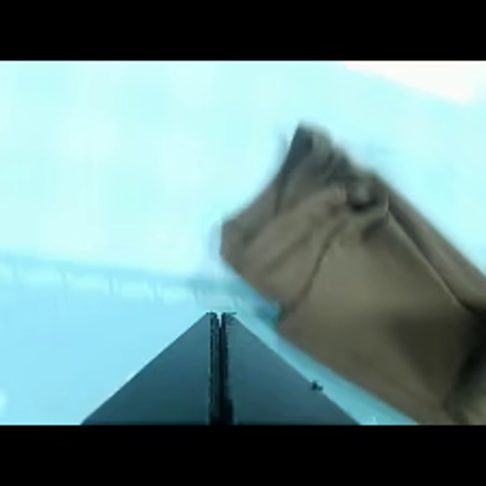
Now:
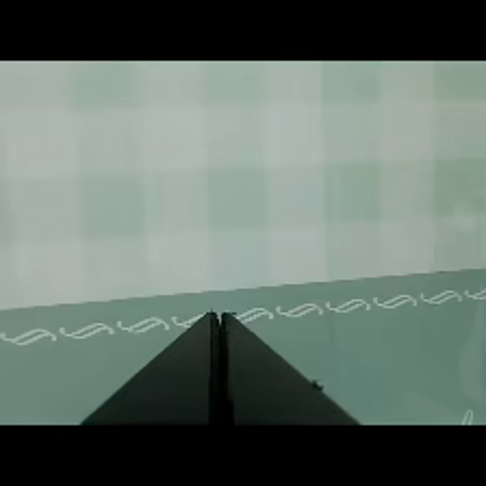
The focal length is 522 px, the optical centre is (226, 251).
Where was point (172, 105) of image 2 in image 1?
[181, 124]
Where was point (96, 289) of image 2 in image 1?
[97, 242]
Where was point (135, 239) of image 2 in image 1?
[136, 211]
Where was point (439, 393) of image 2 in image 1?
[351, 395]
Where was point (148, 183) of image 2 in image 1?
[154, 173]
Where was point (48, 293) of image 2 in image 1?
[58, 236]
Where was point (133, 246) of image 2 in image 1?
[133, 216]
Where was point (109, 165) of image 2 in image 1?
[128, 153]
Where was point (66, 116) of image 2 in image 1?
[104, 111]
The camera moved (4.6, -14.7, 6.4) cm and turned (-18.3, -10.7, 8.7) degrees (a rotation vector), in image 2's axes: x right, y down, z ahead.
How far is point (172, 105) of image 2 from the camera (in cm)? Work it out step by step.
In image 1: (181, 124)
Lens distortion: small
With the camera's turn undone = (181, 124) rotated by (18.3, 10.7, -8.7) degrees = (244, -72)
Disparity in y = -72 − 105 = -177 px
Pixels from centre = -72 − 251 = -323 px
Depth = (focal length × move down − pixels from centre × move ahead) ÷ disparity = (522 × (-14.7) − (-323) × 6.4) ÷ (-177) = (-7673.4 − (-2067.2)) ÷ (-177) = -5606.2 ÷ (-177) = 31.7 cm
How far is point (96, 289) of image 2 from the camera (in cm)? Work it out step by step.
In image 1: (97, 242)
Lens distortion: small
With the camera's turn undone = (97, 242) rotated by (18.3, 10.7, -8.7) degrees = (181, 85)
Disparity in y = 85 − 289 = -204 px
Pixels from centre = 85 − 251 = -166 px
Depth = (focal length × move down − pixels from centre × move ahead) ÷ disparity = (522 × (-14.7) − (-166) × 6.4) ÷ (-204) = (-7673.4 − (-1062.4)) ÷ (-204) = -6611 ÷ (-204) = 32.4 cm
